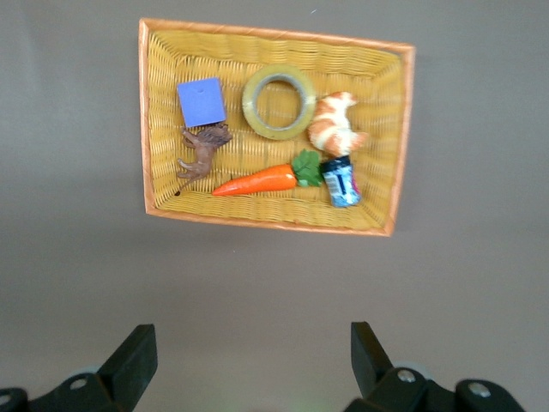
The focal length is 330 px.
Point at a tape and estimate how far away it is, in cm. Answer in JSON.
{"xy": [286, 73], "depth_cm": 48.7}
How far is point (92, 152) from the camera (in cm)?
55.9
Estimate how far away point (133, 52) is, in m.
0.53
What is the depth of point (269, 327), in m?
0.62
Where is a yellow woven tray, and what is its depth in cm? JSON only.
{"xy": [180, 51], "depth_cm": 50.8}
